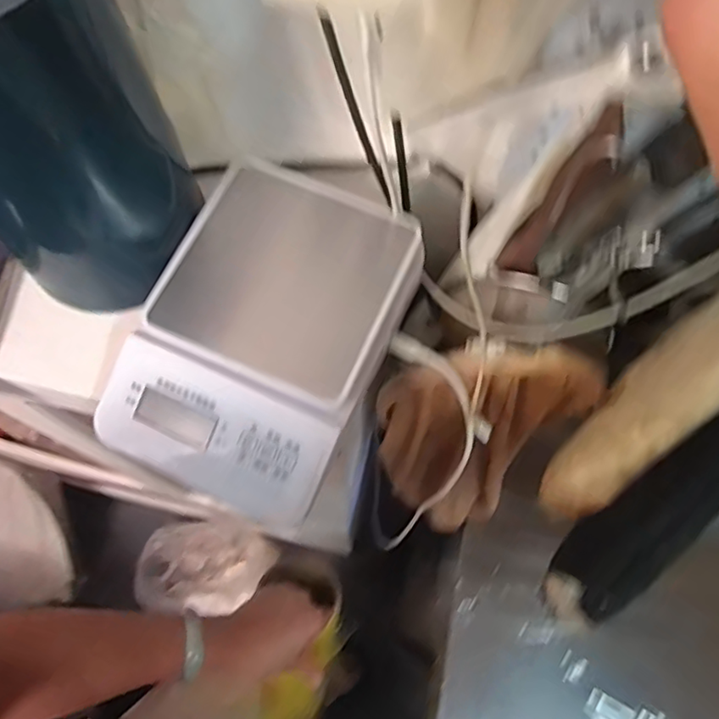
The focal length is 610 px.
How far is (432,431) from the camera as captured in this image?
576mm

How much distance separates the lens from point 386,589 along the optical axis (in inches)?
47.40

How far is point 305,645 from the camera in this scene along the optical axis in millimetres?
590

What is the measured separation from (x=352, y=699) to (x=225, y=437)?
1.12m

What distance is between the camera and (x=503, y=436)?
51.7 cm

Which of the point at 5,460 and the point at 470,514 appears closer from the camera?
the point at 470,514

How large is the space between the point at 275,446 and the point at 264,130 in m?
0.27

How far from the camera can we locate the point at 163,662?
0.50 m

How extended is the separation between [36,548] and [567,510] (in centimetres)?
122.0

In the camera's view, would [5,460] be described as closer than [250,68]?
No

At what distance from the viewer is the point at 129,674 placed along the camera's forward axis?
18.94 inches

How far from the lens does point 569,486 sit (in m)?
0.39

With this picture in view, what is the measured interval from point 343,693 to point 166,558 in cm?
46.9

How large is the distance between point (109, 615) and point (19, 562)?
0.93 metres

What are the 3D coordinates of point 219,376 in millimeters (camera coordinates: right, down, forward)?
(-91, 11, 401)

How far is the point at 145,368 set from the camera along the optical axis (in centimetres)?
40.8

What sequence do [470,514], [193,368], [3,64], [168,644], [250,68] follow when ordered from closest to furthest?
[3,64] → [193,368] → [250,68] → [168,644] → [470,514]

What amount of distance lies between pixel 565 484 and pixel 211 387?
23.4cm

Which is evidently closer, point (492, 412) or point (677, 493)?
point (677, 493)

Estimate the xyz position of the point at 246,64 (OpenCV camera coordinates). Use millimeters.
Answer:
(-82, -214, 446)

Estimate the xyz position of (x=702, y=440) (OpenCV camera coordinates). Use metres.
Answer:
(0.192, 0.045, 0.345)

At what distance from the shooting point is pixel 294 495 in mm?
392

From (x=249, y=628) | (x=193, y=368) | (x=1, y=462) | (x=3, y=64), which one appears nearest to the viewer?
(x=3, y=64)
